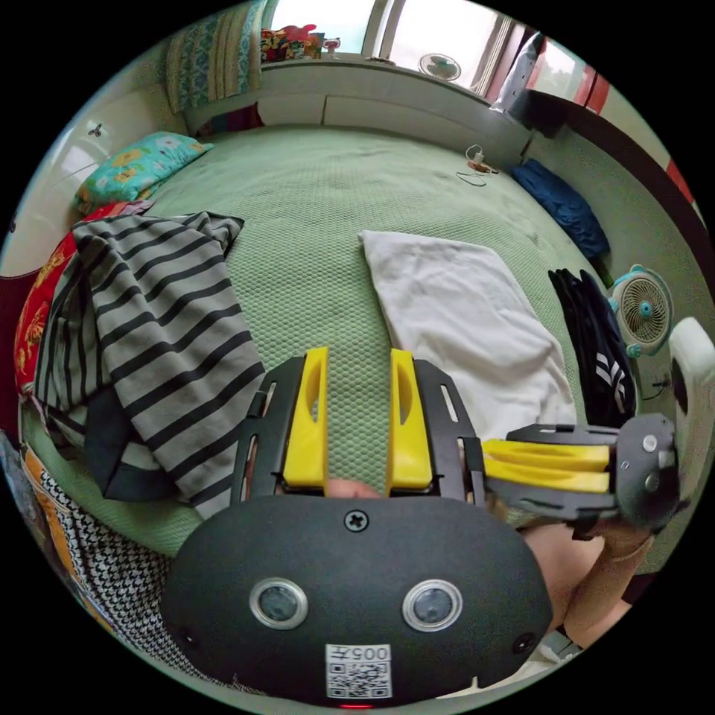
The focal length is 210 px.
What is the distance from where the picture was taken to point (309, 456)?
6.9cm

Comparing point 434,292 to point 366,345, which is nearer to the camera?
point 366,345

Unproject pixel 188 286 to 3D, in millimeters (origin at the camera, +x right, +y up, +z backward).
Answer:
(-194, 85, -178)

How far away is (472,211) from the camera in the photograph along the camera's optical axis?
41.4 cm

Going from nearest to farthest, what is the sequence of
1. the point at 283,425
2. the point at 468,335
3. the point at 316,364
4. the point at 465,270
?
the point at 283,425 → the point at 316,364 → the point at 468,335 → the point at 465,270

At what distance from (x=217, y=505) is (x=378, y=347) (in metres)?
0.251

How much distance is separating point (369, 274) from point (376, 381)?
0.153m

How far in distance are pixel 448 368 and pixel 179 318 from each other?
1.036ft

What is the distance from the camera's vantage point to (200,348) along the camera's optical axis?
17.7 cm

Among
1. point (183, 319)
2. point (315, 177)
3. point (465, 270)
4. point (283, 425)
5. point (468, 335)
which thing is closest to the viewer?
point (283, 425)

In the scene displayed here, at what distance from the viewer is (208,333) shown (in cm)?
18.1

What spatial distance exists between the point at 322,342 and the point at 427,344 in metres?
0.128

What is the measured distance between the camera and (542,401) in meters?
0.242

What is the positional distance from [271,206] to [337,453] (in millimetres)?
420

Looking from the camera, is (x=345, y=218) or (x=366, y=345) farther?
(x=345, y=218)

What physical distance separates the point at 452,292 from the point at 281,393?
0.944ft

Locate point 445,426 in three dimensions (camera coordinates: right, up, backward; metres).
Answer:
(0.034, -0.026, -0.078)

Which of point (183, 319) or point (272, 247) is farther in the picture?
point (272, 247)

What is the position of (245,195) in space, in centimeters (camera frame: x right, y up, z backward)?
(-24.5, 35.3, -31.8)

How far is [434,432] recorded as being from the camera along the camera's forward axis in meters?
0.076

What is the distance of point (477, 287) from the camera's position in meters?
0.297

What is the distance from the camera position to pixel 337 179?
14.84 inches

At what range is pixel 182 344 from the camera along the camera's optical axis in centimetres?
17.2
